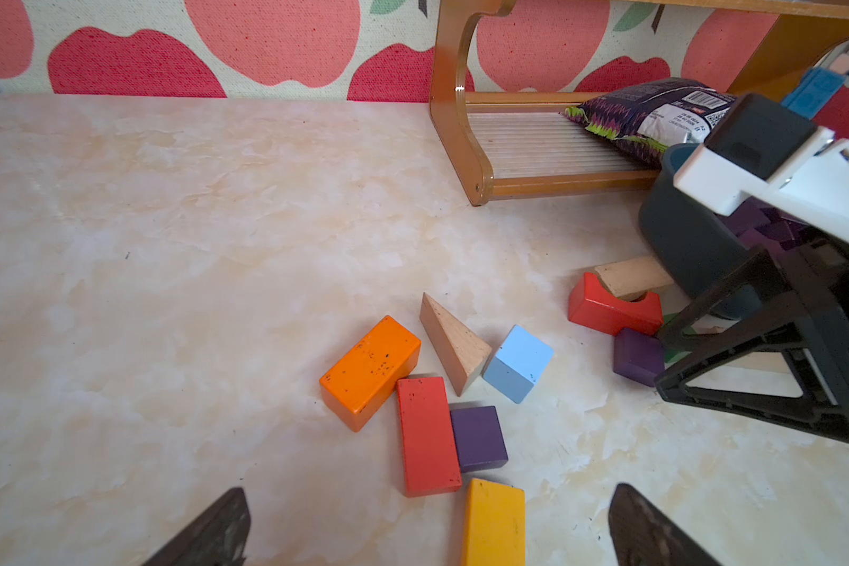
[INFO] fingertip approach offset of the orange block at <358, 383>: 9.7 cm
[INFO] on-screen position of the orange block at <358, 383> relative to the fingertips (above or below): above
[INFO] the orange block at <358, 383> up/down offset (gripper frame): down 4.2 cm
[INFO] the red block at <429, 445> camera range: 19.8 cm
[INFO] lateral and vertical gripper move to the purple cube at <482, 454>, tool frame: right 3.2 cm / down 7.5 cm
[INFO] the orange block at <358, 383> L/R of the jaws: left
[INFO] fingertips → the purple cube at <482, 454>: 11.5 cm
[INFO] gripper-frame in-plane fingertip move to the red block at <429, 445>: right 0.3 cm / down 6.9 cm
